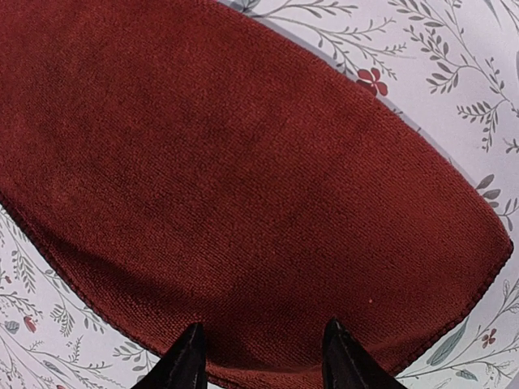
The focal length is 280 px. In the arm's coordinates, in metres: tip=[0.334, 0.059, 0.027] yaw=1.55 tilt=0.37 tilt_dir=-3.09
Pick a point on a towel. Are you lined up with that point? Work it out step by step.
Towel: pixel (197, 172)
Where the gripper would land: (265, 316)
Offset right in the image ≈ -0.025 m
Offset up in the image ≈ 0.060 m
Image right, in the arm's axes = (cos(yaw), sin(yaw)) = (cos(1.55), sin(1.55)) = (0.021, 1.000)
Image up, in the arm's axes = (-sin(yaw), cos(yaw)) = (-1.000, 0.021)
Move = offset right × image right + offset up × image up = -0.025 × (0.021, 1.000) + 0.060 × (-1.000, 0.021) = (-0.061, -0.024) m
New position = tip + move = (0.334, 0.059) + (-0.061, -0.024) = (0.273, 0.035) m
Length of the move = √((-0.061)² + (-0.024)²) = 0.066 m
Lined up (within 0.02 m)? 0.066 ≥ 0.02, so no
